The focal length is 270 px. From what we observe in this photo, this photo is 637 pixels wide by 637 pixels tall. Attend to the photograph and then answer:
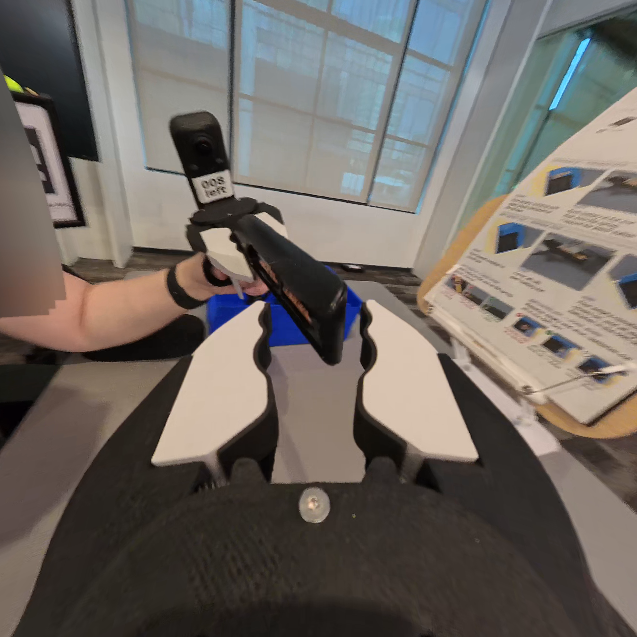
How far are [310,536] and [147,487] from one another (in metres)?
0.036

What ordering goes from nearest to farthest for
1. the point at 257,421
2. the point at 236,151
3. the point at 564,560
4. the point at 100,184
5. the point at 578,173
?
the point at 564,560 → the point at 257,421 → the point at 578,173 → the point at 100,184 → the point at 236,151

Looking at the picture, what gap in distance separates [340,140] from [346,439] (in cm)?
310.7

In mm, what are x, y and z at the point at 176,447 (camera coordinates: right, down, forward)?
(-34, 31, 64)

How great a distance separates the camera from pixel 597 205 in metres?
0.338

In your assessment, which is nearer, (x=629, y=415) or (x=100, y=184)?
(x=629, y=415)

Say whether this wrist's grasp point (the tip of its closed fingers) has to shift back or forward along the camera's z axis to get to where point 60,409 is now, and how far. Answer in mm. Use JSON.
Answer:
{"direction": "forward", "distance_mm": 198}

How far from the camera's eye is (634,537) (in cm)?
33.5

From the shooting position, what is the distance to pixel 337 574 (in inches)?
1.65

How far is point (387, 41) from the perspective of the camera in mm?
2444

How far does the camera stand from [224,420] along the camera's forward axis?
7.1 centimetres

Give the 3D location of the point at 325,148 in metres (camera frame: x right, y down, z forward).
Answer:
(0.070, -1.740, 2.740)

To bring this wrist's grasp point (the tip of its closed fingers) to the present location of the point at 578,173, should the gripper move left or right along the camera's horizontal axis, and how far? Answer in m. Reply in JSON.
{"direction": "right", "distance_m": 0.364}

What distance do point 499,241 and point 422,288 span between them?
14.5cm

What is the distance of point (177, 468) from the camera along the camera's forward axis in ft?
0.198

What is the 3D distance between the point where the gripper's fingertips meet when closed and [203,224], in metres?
0.191

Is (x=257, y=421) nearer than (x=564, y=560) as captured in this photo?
No

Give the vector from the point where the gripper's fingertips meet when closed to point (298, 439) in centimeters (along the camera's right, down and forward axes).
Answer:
(-2.6, 17.3, 22.3)

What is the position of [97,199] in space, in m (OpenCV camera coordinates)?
(-1.793, -0.966, 2.164)

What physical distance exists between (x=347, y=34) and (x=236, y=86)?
1083 mm

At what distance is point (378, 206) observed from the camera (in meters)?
3.221

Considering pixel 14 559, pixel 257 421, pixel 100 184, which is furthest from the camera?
pixel 100 184

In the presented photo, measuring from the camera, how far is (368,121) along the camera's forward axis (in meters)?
2.735

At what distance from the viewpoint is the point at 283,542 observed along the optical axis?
0.045 m

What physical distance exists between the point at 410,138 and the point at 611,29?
233.9 cm

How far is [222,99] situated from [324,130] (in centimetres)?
96.0

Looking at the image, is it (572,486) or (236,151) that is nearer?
(572,486)
